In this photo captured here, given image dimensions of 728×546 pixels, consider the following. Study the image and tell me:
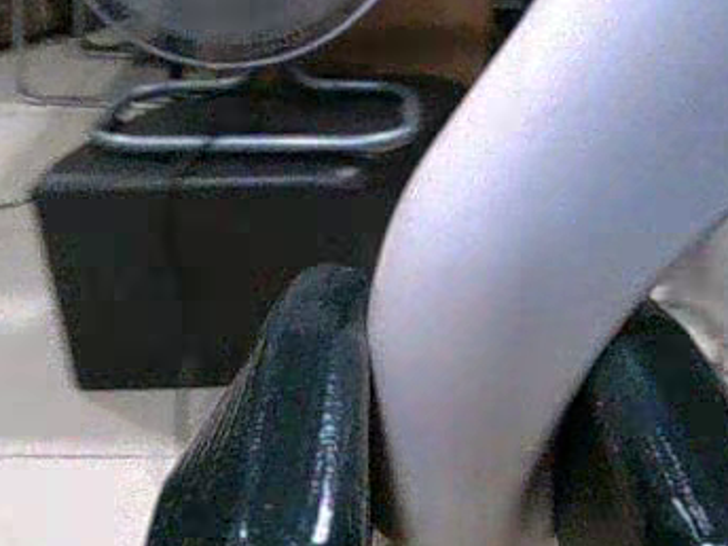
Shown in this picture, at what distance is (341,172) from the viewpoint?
939 mm

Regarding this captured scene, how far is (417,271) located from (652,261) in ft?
0.06

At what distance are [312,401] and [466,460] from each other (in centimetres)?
1.6

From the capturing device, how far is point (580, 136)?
0.06 metres

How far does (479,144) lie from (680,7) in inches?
0.71

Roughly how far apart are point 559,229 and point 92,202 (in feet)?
2.98

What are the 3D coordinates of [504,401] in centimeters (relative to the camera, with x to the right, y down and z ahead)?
(1.2, 1.0, 7.0)

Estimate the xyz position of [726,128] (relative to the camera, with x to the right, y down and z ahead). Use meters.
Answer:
(0.027, -0.011, 0.062)

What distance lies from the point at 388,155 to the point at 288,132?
118 mm

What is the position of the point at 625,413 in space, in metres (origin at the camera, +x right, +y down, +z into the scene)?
(0.020, 0.011, 0.065)

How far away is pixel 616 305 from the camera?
67mm

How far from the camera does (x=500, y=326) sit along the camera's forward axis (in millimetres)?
68

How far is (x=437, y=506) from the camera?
7.7cm

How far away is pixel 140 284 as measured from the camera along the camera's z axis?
0.97 meters

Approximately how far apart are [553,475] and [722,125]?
0.117ft

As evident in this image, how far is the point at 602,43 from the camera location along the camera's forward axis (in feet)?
0.20

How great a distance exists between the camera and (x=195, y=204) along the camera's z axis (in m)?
0.93

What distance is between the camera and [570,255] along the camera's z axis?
0.214ft
